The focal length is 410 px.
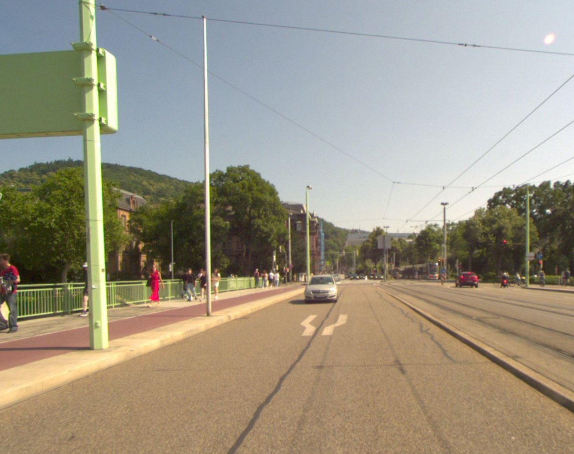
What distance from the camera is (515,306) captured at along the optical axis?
51.9ft

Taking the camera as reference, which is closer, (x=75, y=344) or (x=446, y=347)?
(x=446, y=347)

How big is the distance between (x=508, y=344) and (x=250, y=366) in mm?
5286

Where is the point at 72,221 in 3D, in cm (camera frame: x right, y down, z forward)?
(-2360, -27, 5048)

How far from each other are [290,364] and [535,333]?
6.15 metres

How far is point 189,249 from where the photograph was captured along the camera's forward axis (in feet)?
232

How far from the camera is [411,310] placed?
626 inches

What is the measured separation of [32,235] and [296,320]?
4910 cm

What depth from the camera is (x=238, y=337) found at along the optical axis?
11.1 m

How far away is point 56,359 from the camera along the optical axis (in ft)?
25.9

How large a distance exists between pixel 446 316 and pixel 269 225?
5611cm

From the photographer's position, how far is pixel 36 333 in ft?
36.8

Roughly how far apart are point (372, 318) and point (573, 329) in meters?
6.32

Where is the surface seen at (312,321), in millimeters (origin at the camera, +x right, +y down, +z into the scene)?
(964, 3281, 14017)

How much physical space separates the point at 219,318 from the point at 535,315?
1075cm

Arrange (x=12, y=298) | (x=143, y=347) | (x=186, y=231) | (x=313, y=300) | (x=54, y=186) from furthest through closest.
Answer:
(x=186, y=231)
(x=54, y=186)
(x=313, y=300)
(x=12, y=298)
(x=143, y=347)

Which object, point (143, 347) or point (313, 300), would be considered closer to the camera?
point (143, 347)

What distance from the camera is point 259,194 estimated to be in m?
67.7

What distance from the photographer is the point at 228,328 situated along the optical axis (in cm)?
1305

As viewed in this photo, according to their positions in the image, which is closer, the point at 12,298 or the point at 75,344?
the point at 75,344

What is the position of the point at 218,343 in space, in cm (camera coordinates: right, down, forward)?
(-162, 292, 1031)

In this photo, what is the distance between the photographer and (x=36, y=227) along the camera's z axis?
5126 centimetres

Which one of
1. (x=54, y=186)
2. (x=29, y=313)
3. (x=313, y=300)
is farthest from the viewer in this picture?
(x=54, y=186)
